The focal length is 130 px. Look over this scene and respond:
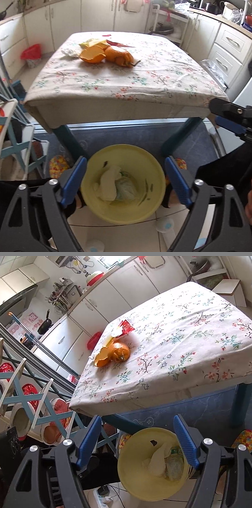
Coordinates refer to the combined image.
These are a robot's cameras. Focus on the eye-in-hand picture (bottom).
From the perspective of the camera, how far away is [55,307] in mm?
1712

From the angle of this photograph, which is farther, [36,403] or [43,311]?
[43,311]

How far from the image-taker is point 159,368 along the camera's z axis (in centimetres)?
20.0

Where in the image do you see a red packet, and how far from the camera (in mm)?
(126, 326), 339 mm

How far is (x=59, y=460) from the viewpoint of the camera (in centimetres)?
5.7

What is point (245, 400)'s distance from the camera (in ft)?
0.679

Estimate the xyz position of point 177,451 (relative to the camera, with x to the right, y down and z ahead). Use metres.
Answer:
(0.190, 0.263, 0.392)

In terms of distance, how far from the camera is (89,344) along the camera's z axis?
61.12 inches

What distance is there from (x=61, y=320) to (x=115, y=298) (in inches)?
29.85

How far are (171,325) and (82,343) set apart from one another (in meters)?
1.550

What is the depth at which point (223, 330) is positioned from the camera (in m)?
0.147

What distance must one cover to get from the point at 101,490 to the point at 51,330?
161.3 centimetres

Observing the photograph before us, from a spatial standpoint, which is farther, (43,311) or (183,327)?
(43,311)

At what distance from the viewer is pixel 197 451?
0.203 ft

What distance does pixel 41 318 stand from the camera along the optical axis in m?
1.601

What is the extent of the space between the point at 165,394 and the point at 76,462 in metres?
0.161

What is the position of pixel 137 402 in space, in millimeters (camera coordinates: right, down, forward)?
(21, 38, 228)

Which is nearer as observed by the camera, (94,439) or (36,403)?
(94,439)
